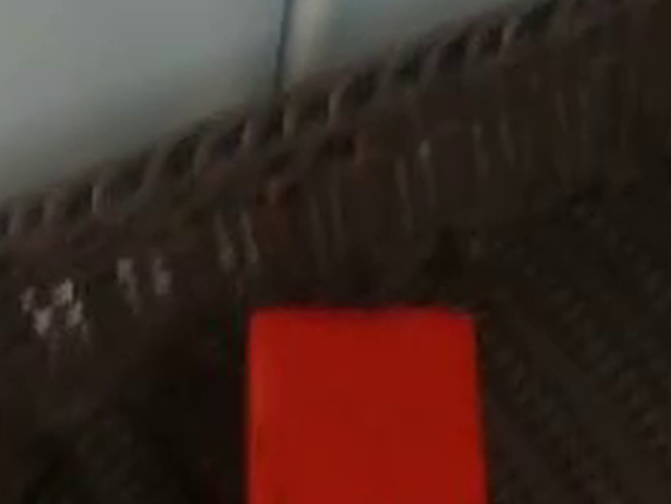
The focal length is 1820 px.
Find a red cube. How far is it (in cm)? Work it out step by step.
Location: (365, 395)
Opposite edges: (249, 451), (481, 451)
Apparent size = 481 - 249 = 232 px
Actual size: about 4.8 cm
Distance from the camera = focal length * actual size / apparent size = 1820 * 4.8 / 232 = 37.7 cm
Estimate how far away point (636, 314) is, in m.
0.467
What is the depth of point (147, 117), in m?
0.474
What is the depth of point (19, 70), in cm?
42.8
